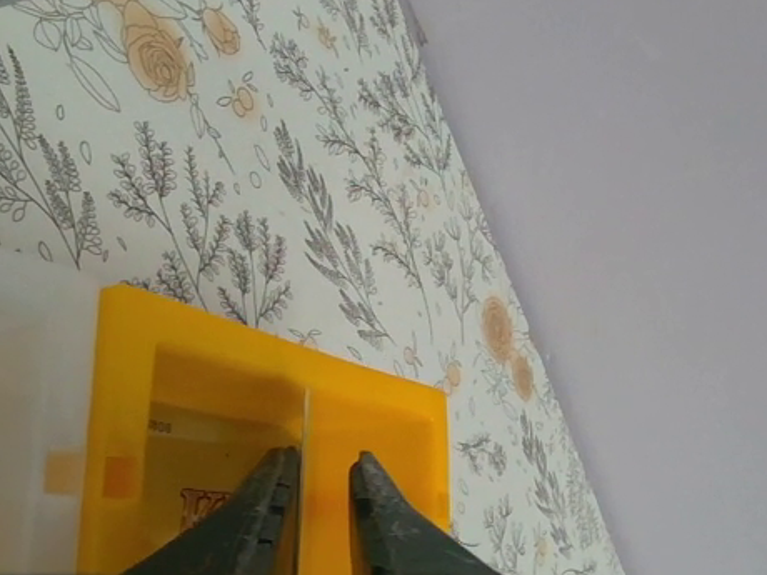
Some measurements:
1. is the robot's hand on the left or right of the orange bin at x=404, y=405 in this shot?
left
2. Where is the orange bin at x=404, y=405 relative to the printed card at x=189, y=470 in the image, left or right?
right
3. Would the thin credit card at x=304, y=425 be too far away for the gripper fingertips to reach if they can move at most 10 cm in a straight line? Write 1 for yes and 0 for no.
0
